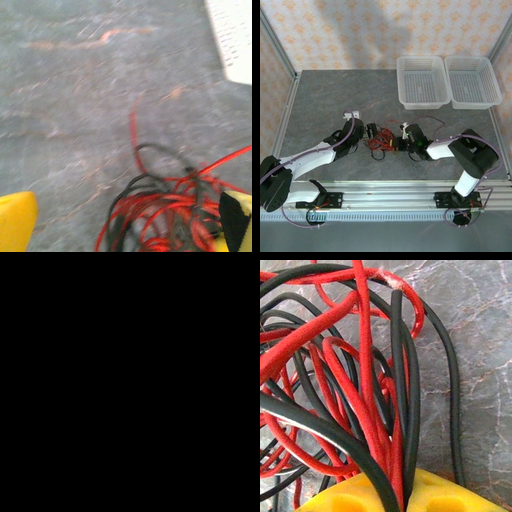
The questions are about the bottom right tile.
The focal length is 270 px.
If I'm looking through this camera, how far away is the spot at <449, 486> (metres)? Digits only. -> 0.078
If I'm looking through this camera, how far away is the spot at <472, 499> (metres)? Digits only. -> 0.069
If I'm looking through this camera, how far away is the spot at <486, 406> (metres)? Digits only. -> 0.087
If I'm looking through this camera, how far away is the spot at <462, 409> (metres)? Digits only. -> 0.093
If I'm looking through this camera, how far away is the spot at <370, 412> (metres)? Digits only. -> 0.076
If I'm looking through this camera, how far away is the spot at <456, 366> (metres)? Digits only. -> 0.095
